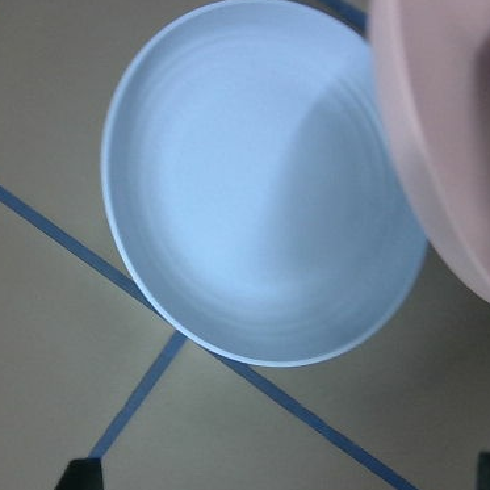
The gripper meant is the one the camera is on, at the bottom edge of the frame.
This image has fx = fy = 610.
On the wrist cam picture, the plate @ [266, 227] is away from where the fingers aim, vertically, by 45 mm up.
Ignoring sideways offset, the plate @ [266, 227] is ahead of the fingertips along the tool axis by 230 mm.
